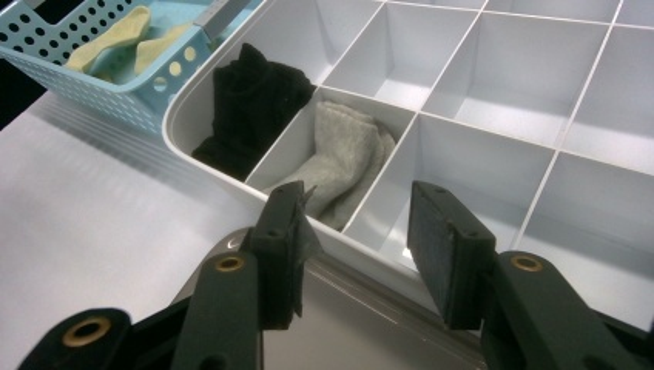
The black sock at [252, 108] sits 0.17m from the camera.
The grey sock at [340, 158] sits 0.17m from the camera.
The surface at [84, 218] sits 0.27m from the camera.
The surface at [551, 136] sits 0.20m from the camera.
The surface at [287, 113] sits 0.18m from the camera.
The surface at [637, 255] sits 0.16m from the camera.
